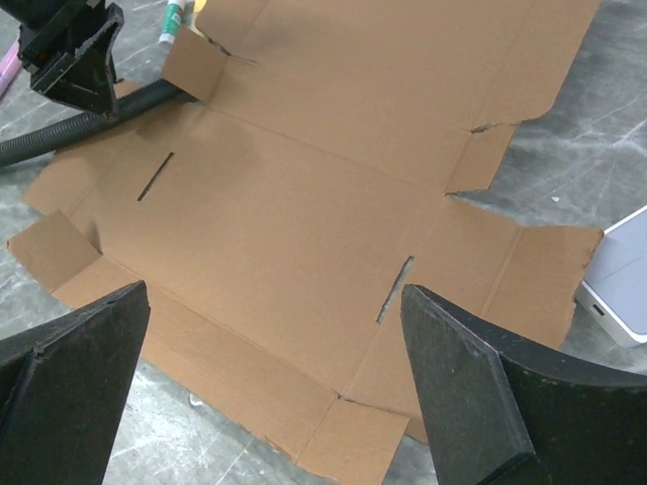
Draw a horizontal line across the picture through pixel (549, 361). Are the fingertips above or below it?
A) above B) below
A)

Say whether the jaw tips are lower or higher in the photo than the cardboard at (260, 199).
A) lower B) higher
A)

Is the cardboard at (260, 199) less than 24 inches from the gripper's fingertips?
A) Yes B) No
A)

